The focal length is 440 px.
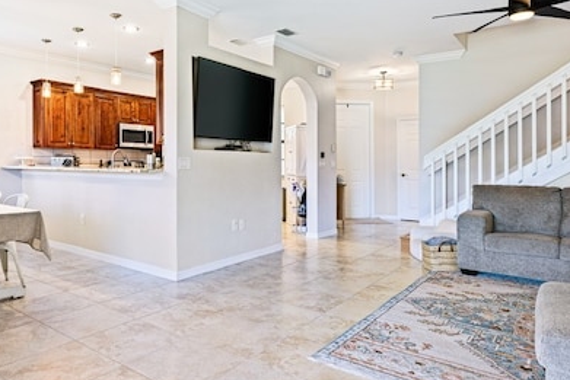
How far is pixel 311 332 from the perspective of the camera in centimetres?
302

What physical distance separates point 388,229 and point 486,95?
2.61 meters

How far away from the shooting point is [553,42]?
224 inches

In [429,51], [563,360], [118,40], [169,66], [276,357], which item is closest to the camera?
[563,360]

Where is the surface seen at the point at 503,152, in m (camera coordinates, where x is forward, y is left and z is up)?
(5.92, -2.71, 0.50)

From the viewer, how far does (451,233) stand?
5380 millimetres

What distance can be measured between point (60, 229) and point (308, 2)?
159 inches

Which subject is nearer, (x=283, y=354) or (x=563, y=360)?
(x=563, y=360)

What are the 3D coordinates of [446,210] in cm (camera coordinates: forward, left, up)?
(584, -199, -24)

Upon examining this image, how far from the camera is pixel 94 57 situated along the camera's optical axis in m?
6.20

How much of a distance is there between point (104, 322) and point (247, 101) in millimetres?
2891

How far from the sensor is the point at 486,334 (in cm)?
313

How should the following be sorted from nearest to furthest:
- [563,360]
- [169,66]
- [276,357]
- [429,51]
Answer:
[563,360] < [276,357] < [169,66] < [429,51]

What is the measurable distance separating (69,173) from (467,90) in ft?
17.6

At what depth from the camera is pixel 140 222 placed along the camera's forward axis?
14.4 feet

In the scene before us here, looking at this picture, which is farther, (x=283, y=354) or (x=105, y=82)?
(x=105, y=82)

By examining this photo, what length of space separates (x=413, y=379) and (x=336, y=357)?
1.37 ft

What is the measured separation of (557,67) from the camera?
572 cm

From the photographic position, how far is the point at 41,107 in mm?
5855

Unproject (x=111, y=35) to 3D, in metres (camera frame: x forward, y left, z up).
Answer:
(5.11, 2.19, 1.94)

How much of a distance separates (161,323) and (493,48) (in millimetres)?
5432

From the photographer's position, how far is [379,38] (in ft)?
18.5

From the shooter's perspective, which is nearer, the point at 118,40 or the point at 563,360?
the point at 563,360
